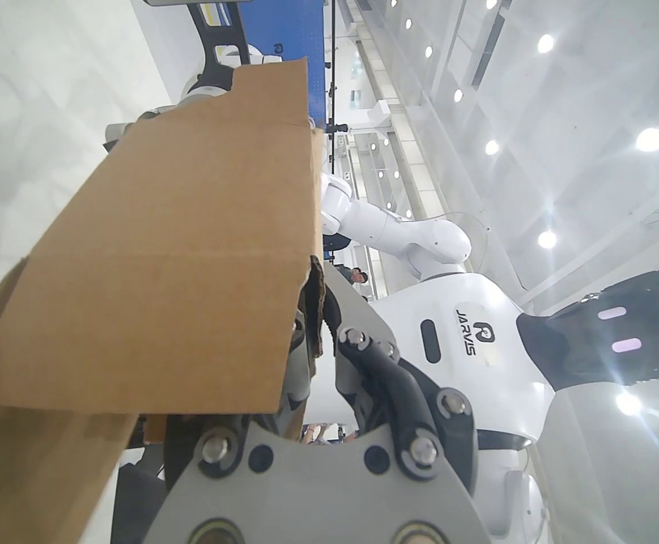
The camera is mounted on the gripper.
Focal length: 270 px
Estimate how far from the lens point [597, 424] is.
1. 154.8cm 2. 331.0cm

2

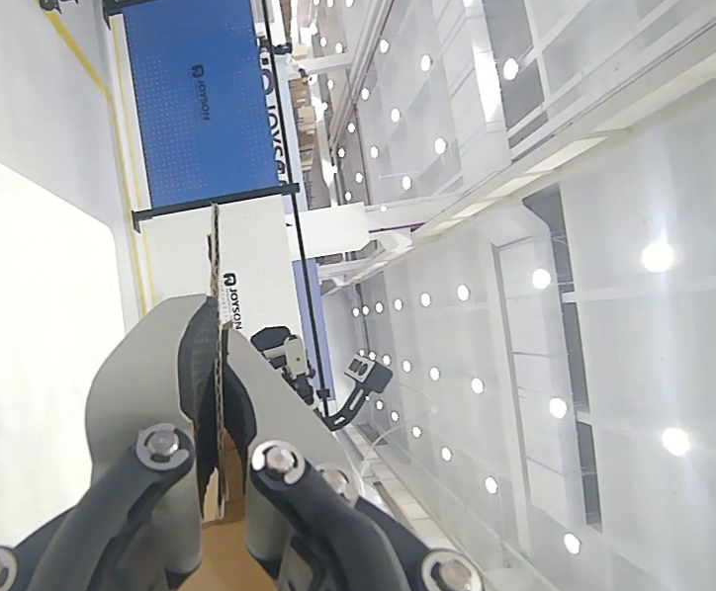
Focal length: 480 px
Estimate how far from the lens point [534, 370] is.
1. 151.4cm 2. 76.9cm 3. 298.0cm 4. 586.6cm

4

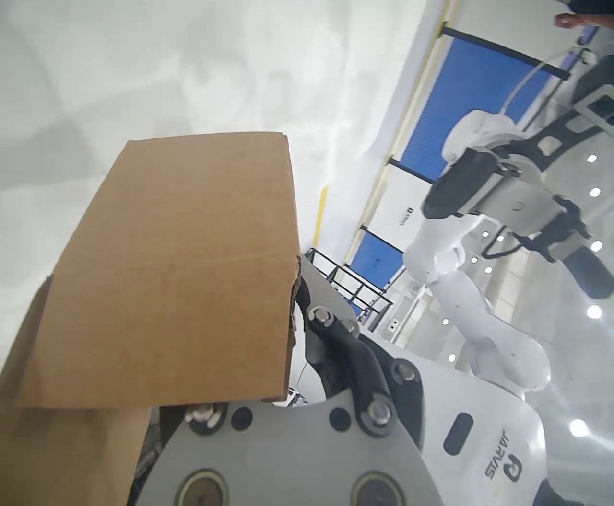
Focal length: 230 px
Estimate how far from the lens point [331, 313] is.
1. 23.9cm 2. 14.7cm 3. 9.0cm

3

